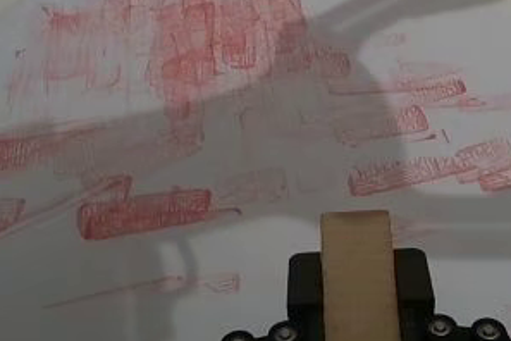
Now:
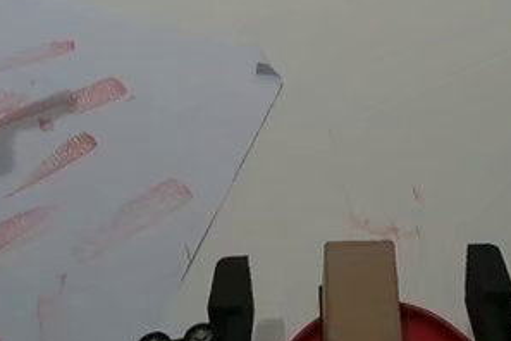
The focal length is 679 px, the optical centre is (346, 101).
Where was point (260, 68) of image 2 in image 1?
out of view
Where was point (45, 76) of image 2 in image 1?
out of view
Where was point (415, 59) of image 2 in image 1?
out of view
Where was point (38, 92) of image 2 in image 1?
out of view
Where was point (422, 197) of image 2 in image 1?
out of view
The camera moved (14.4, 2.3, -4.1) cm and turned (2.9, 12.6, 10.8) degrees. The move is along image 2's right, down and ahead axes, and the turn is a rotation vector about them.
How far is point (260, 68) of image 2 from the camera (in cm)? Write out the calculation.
In image 1: out of view, so can't triangulate
Depth by eye ≈ 28.1 cm
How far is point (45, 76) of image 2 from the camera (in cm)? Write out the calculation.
In image 1: out of view, so can't triangulate
Depth by eye ≈ 27.6 cm
